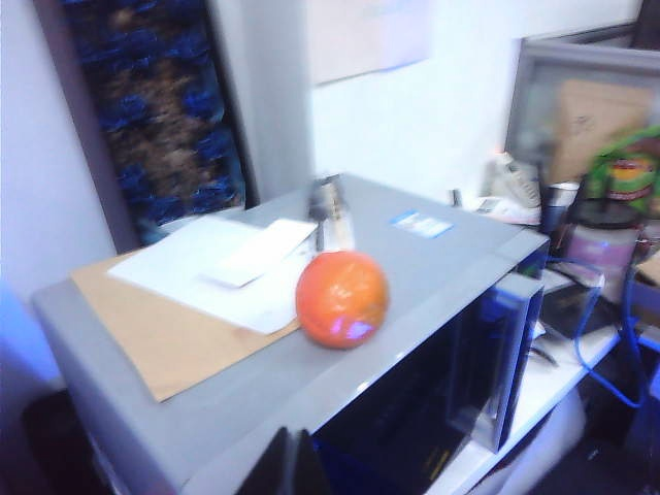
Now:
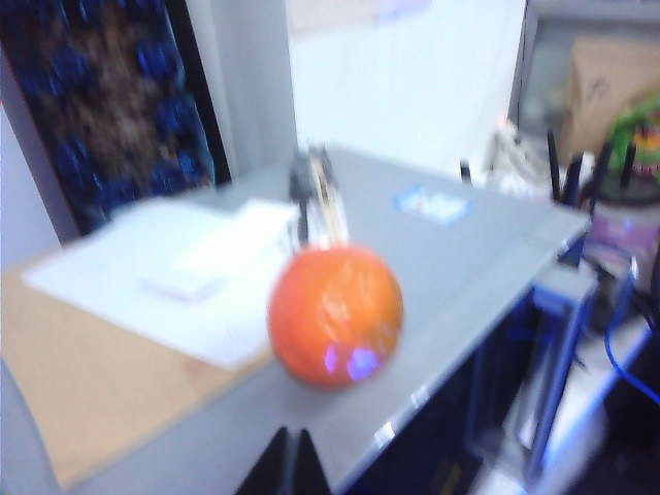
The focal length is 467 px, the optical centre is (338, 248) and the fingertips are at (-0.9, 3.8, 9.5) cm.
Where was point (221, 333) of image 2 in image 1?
[259, 312]
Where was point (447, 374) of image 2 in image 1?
[419, 342]
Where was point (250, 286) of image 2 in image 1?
[279, 281]
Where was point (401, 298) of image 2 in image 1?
[388, 288]
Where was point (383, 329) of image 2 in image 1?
[373, 308]
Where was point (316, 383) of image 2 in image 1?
[327, 343]
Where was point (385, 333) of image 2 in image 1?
[374, 311]
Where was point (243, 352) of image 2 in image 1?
[276, 326]
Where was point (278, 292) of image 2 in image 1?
[302, 281]
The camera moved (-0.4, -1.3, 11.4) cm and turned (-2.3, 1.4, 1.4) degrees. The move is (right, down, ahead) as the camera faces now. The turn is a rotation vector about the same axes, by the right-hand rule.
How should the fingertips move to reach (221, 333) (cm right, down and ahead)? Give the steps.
Match in image 1: (259, 312)
Lens distortion: small
With the camera's turn undone = (259, 312) rotated by (2.3, -1.4, -1.4) degrees = (249, 295)
Parallax in y = 295 − 333 = -38 px
Pixels from centre = 295 − 248 = 47 px
Depth = (focal length × move down − pixels from centre × move ahead) ÷ parallax = (467 × (-1.3) − 47 × 11.4) ÷ (-38) = (-607.1 − 535.8) ÷ (-38) = -1142.9 ÷ (-38) = 30.1 cm
Right of the camera = (x − centre x) × depth ÷ focal length = (221 − 338) × 30.1 ÷ 467 = -7.5 cm
Down from the camera = (y − centre y) × depth ÷ focal length = (333 − 248) × 30.1 ÷ 467 = 5.5 cm
From the fingertips = (right, down, depth) − fingertips = (-7.5, 5.5, 30.1) − (-0.9, 3.8, 9.5) = (-6.6, 1.7, 20.6) cm
Between the fingers? no
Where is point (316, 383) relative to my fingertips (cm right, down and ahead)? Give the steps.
Match in image 1: (327, 343)
Lens distortion: small
With the camera's turn undone = (327, 343) rotated by (2.3, -1.4, -1.4) degrees = (318, 324)
Parallax in y = 324 − 383 = -59 px
Pixels from centre = 324 − 248 = 76 px
Depth = (focal length × move down − pixels from centre × move ahead) ÷ parallax = (467 × (-1.3) − 76 × 11.4) ÷ (-59) = (-607.1 − 866.4) ÷ (-59) = -1473.5 ÷ (-59) = 25.0 cm
Right of the camera = (x − centre x) × depth ÷ focal length = (316 − 338) × 25.0 ÷ 467 = -1.2 cm
Down from the camera = (y − centre y) × depth ÷ focal length = (383 − 248) × 25.0 ÷ 467 = 7.2 cm
From the fingertips = (right, down, depth) − fingertips = (-1.2, 7.2, 25.0) − (-0.9, 3.8, 9.5) = (-0.3, 3.4, 15.5) cm
Between the fingers? no
